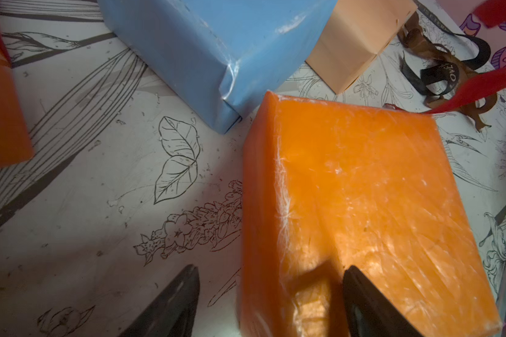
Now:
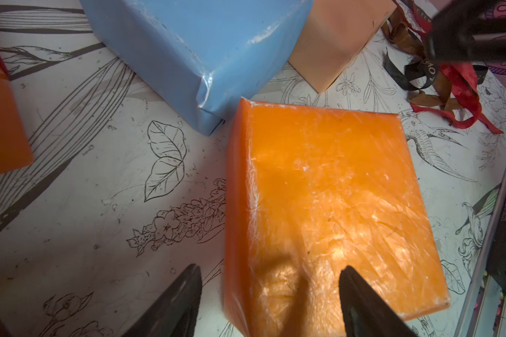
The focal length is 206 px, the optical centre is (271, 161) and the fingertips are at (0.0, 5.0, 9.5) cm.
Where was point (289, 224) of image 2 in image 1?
[323, 234]
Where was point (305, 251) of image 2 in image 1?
[340, 265]
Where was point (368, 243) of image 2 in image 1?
[408, 256]
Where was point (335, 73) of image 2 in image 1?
[356, 73]
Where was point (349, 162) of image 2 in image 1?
[384, 165]
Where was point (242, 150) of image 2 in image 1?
[269, 149]
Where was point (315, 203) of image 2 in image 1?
[350, 210]
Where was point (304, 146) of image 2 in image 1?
[335, 146]
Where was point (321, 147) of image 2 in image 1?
[354, 148]
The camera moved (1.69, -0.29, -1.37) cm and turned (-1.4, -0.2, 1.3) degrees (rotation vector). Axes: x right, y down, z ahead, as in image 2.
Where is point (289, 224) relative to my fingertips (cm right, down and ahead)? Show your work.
Same point in image 1: (323, 234)
Lens distortion: small
Without the rotation = (323, 234) rotated by (1.4, 0.2, -1.3) degrees = (325, 227)
Disparity in x = 325 - 289 = 36 px
Pixels from centre = 325 - 271 = 54 px
Depth = (focal length * move right - pixels from centre * move ahead) / disparity = (206 * 1.69 - 54 * (-1.37)) / 36 = (348.14 - (-73.98)) / 36 = 422.12 / 36 = 11.7 cm
Right of the camera ~ 1.0 cm
Down from the camera ~ 3.4 cm
Offset = (right, down, depth) - fingertips = (1.0, 3.4, 11.7) - (0.0, 5.0, 9.5) = (1.0, -1.6, 2.2) cm
If I closed now, would that point be between the fingertips? no
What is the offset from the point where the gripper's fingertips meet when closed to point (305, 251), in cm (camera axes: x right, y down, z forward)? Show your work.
Same point in image 1: (340, 265)
Lens distortion: small
Without the rotation = (340, 265) rotated by (1.4, 0.2, -1.3) degrees = (342, 257)
Disparity in x = 342 - 305 = 37 px
Pixels from centre = 342 - 271 = 71 px
Depth = (focal length * move right - pixels from centre * move ahead) / disparity = (206 * 1.69 - 71 * (-1.37)) / 37 = (348.14 - (-97.27)) / 37 = 445.41 / 37 = 12.0 cm
Right of the camera ~ 2.0 cm
Down from the camera ~ 4.9 cm
Offset = (right, down, depth) - fingertips = (2.0, 4.9, 12.0) - (0.0, 5.0, 9.5) = (2.0, -0.1, 2.5) cm
If I closed now, would that point be between the fingertips? no
